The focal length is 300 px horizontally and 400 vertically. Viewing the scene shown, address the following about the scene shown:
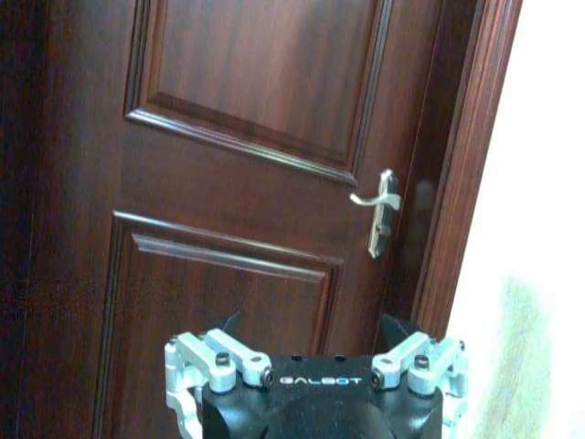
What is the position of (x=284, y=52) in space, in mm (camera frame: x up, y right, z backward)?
(232, -19, -544)

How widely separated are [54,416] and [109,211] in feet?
1.000

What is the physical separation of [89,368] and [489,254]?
0.777 meters

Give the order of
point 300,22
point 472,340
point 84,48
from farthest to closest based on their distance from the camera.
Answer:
point 472,340 > point 300,22 > point 84,48

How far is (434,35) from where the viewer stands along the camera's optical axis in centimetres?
60.8

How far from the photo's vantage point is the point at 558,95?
1.880 ft

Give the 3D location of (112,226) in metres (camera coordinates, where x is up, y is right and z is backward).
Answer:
(-0.005, -0.314, -0.514)

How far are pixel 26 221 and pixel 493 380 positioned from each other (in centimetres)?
89.4

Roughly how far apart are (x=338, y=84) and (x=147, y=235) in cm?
41.1

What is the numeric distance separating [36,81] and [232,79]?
28.4cm

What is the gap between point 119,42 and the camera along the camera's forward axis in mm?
477

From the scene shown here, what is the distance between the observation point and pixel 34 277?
49.2 cm

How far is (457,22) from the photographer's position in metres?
0.569

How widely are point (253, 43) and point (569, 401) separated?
0.917 meters

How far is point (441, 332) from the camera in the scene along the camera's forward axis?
0.581m

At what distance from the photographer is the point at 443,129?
57.0 cm

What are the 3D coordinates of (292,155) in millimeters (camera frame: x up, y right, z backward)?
(96, -6, -573)

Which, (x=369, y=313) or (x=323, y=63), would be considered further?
(x=369, y=313)

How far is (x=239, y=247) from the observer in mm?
573

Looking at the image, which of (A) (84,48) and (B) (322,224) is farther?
(B) (322,224)

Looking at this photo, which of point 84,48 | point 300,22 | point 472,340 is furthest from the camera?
point 472,340

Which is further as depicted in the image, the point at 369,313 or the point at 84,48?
the point at 369,313

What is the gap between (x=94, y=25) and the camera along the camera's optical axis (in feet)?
1.526
